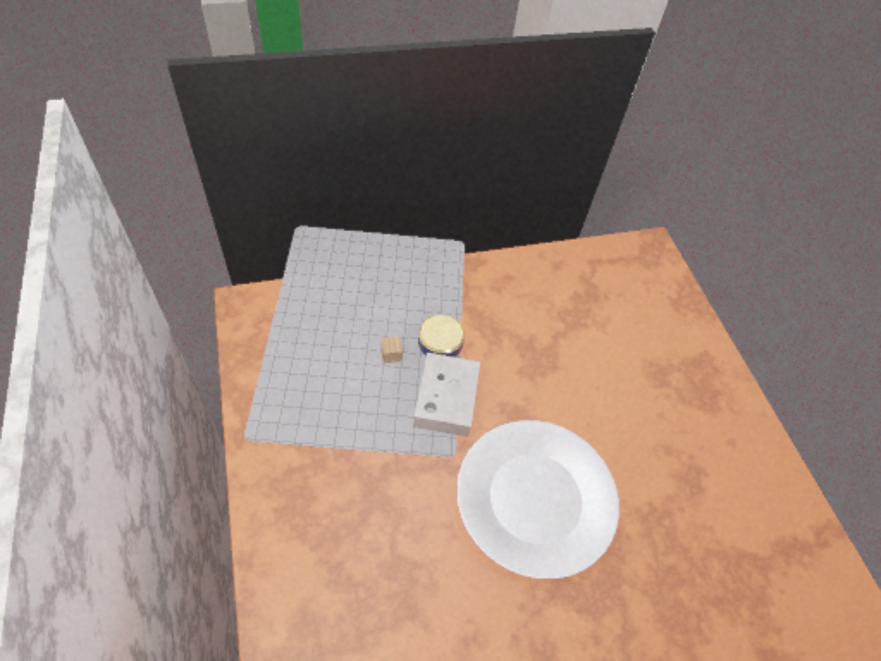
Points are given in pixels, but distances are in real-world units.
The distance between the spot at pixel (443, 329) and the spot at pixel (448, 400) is 148 mm.
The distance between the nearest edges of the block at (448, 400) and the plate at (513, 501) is 19 mm.
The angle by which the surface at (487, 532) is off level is 16°.
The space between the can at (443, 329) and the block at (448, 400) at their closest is 10 mm.
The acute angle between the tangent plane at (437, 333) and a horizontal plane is 0°.
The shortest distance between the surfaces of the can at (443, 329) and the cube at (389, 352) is 36 mm.
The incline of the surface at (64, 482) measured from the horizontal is 90°.
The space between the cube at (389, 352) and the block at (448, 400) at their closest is 44 mm.
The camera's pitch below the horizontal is 55°.
